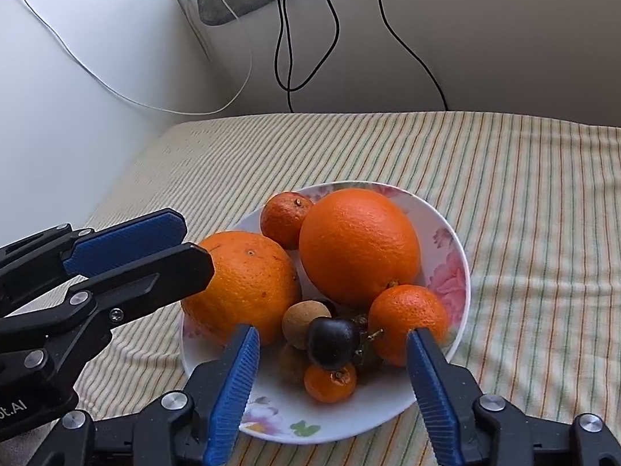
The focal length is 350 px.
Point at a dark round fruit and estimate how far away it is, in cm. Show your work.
Position in the image: (332, 341)
Endpoints: (306, 342), (360, 346)
Size in the image = √((360 − 306)² + (346 − 342)²) = 54 px
Actual size ≈ 2.4 cm
Depth = focal length × actual size ÷ size in the image = 350 × 2.4 ÷ 54 = 15.6 cm
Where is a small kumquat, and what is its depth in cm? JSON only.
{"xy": [330, 380], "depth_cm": 15.3}
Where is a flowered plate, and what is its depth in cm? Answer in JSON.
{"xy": [327, 427], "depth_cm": 14.6}
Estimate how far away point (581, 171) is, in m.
0.22
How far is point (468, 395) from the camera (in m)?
0.08
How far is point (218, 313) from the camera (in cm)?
16.9
